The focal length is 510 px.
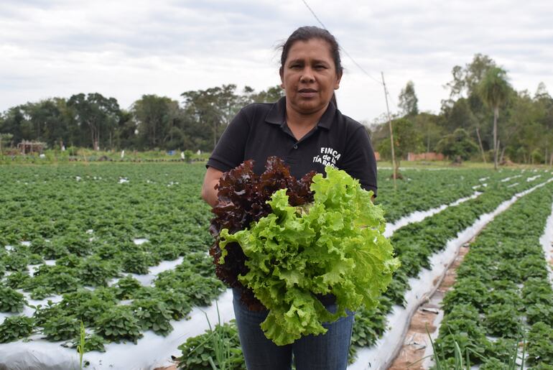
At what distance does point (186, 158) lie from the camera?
49688mm

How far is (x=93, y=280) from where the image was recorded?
6098mm

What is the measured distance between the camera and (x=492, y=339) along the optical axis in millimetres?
5336

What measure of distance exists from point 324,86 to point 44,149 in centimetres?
6159

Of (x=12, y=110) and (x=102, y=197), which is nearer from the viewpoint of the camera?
(x=102, y=197)

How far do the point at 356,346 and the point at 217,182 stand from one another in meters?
3.02

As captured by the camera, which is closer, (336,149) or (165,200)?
(336,149)

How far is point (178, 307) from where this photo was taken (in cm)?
511

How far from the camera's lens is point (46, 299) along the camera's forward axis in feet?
17.8

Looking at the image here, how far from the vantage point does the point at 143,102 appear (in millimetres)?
61156

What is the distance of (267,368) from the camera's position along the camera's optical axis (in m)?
2.23

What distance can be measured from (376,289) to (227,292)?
14.3 ft

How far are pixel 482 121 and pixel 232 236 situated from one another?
241ft

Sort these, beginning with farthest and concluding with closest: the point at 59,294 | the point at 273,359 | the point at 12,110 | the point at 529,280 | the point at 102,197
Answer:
1. the point at 12,110
2. the point at 102,197
3. the point at 529,280
4. the point at 59,294
5. the point at 273,359

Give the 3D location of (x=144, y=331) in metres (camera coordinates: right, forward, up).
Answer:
(-1.18, 4.62, -1.32)

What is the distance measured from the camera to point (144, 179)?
25.0 meters

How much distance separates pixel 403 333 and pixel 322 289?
14.4 ft

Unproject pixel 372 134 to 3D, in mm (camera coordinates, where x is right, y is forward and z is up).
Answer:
(9382, 50281, 4919)

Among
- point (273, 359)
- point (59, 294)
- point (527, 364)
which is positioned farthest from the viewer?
point (59, 294)

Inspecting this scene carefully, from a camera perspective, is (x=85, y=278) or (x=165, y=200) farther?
(x=165, y=200)

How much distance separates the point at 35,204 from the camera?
1261cm

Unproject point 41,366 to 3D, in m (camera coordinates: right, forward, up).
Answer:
(-1.78, 3.89, -1.37)

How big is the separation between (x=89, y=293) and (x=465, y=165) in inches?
2249
